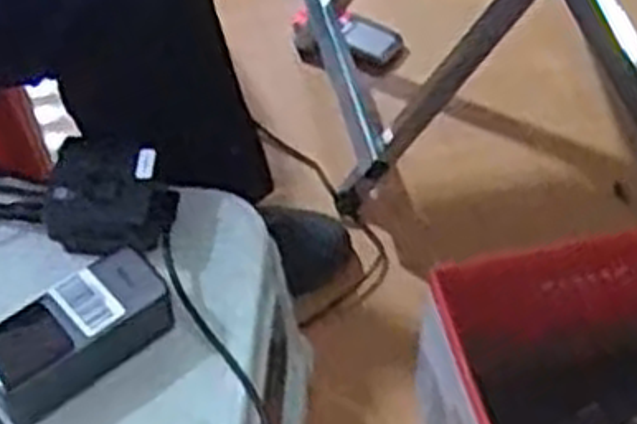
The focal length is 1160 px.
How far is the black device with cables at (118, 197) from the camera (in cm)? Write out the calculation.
Endpoints: (43, 199), (179, 198)
Real span: about 10.1 cm
Span in pixels = sqrt((179 - 43)^2 + (199 - 198)^2) = 136 px
Distance = focal length * real span / span in pixels = 1160 * 10.1 / 136 = 86.1 cm
